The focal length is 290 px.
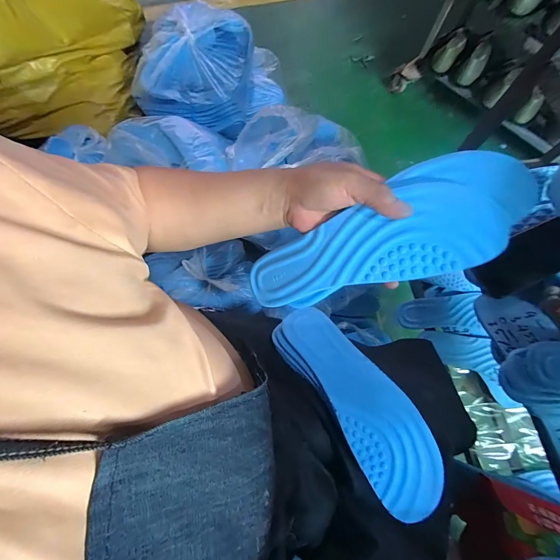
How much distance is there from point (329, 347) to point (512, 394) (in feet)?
0.784

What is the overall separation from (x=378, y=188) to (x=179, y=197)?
20.6cm

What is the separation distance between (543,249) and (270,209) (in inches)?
17.76

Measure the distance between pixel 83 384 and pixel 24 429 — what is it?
0.028 meters

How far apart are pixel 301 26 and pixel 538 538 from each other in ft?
6.292

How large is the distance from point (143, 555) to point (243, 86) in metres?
0.949

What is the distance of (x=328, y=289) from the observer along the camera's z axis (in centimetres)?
30.0

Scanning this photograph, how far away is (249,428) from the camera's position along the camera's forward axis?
8.76 inches

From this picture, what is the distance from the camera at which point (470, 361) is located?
0.578m

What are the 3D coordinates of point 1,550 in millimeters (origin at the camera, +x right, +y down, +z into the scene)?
(-115, 112, 119)

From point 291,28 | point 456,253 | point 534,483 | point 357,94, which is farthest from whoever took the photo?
point 291,28

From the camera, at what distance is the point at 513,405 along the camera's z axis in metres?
0.566

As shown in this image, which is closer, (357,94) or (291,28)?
(357,94)

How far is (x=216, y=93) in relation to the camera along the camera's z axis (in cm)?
76.2

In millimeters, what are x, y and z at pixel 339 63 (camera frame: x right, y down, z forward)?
(255, -921, 1230)

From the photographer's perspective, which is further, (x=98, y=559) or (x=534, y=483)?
(x=534, y=483)

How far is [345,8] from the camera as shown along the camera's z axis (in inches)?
53.74

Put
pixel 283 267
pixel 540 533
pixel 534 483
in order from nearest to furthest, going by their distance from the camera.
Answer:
pixel 283 267
pixel 540 533
pixel 534 483

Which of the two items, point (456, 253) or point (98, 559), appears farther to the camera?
point (456, 253)

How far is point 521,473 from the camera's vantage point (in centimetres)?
53.1

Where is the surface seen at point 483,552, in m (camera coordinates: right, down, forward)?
(0.309, 0.413, 0.438)

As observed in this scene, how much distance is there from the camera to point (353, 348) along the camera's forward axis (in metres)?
0.363

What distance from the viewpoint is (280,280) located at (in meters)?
0.325
